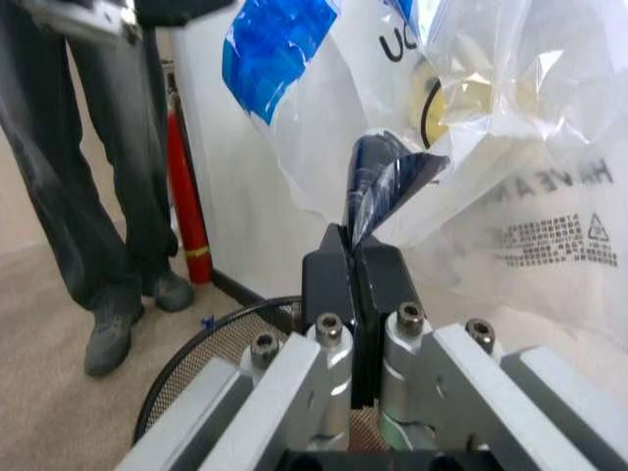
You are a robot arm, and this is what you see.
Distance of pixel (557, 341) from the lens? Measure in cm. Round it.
37
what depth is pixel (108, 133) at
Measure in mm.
771
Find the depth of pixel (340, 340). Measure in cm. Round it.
8
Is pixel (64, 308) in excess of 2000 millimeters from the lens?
No
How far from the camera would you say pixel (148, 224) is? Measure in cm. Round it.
89
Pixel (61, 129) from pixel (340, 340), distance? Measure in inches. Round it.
36
